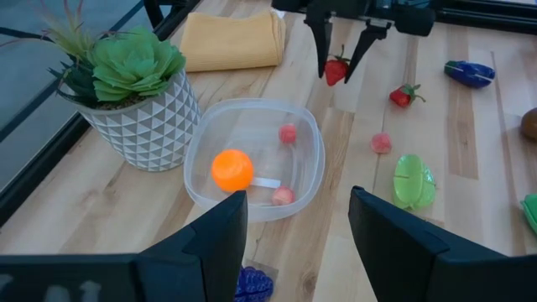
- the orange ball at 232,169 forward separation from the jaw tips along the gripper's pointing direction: 207 mm
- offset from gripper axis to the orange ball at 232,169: 57 mm left, 75 mm down
